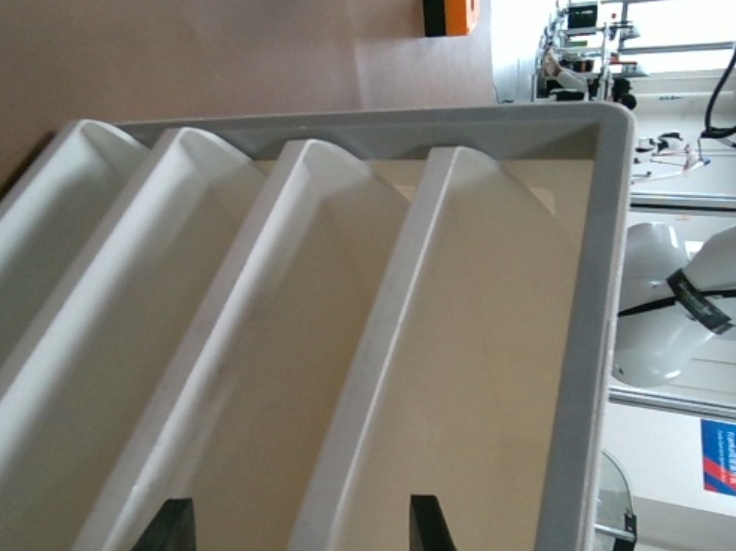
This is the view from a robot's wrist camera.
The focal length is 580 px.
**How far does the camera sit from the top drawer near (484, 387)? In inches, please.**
8.6 inches

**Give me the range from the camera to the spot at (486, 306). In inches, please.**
9.2 inches

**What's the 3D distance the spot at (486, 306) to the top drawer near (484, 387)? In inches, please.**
1.3 inches

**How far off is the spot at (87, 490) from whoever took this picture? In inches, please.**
9.1 inches

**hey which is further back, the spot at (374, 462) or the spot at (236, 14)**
The spot at (236, 14)

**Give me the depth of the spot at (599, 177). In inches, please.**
8.3 inches

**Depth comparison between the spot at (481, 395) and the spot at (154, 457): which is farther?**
The spot at (481, 395)

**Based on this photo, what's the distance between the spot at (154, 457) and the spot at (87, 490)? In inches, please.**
3.0 inches

